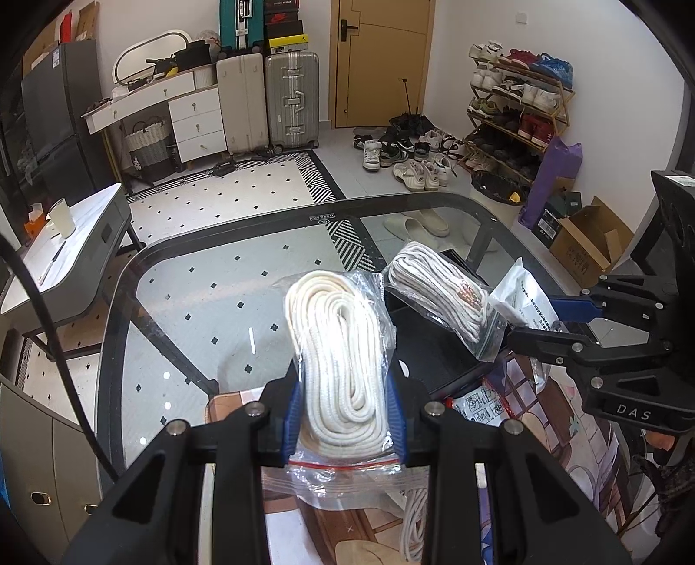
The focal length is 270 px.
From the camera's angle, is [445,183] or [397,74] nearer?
[445,183]

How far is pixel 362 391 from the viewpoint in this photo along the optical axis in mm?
104

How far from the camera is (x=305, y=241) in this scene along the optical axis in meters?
1.039

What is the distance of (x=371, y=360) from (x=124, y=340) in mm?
362

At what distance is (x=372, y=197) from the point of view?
18.52 inches

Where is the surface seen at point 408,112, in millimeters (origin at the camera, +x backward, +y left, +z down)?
(-2042, -584, -1633)

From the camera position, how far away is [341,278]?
130 millimetres

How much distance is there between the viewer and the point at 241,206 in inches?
47.56

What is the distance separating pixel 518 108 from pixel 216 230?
177.5cm

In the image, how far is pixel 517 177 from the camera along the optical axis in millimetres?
1292

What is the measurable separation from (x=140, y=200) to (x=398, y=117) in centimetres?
216.6

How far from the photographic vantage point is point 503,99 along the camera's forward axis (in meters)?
1.174

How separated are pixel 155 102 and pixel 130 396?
1664 millimetres

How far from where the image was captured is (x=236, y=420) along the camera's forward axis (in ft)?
0.230

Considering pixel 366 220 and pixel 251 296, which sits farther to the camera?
pixel 366 220

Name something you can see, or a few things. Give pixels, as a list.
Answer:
- glass counter (209, 278)

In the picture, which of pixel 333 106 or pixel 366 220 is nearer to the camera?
pixel 366 220

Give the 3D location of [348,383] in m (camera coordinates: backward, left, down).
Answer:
(-0.103, -0.001, 0.038)
